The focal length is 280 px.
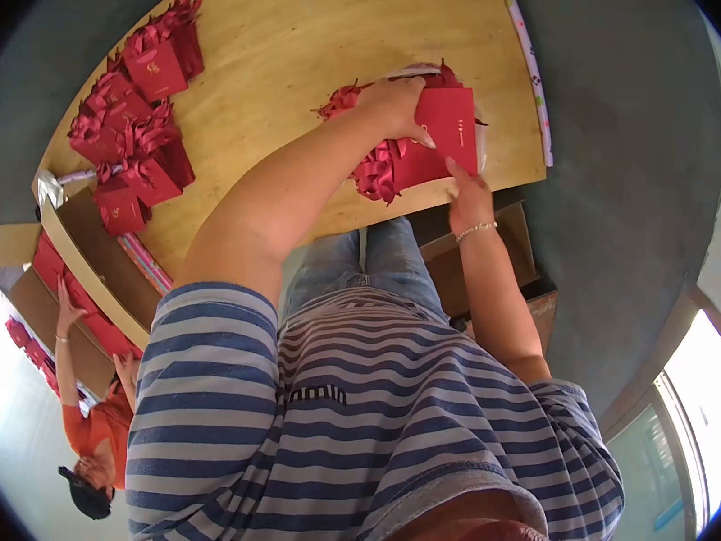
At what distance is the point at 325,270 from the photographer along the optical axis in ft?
1.939

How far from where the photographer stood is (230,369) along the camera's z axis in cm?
13.5

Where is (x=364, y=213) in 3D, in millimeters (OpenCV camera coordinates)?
(10, -143, 690)

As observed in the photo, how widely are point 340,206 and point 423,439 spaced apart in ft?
1.985

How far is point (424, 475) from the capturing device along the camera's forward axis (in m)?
0.115

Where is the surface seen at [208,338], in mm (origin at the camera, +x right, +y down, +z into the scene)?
(-87, 39, 139)

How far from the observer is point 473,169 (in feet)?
1.261

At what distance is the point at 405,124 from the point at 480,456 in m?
0.357

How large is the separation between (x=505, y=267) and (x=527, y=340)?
104 millimetres

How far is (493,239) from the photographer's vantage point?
33.2cm

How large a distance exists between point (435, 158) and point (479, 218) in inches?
4.98

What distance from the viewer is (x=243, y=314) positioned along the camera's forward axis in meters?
0.161

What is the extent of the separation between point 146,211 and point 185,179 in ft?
0.699

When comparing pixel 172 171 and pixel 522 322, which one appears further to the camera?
pixel 172 171

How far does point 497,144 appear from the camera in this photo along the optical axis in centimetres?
57.9

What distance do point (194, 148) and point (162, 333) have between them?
0.635 meters

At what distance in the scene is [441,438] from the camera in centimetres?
13.8

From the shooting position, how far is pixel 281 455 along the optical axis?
0.124 metres

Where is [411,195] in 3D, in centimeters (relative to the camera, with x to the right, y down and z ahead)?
(12.8, -19.0, 67.6)
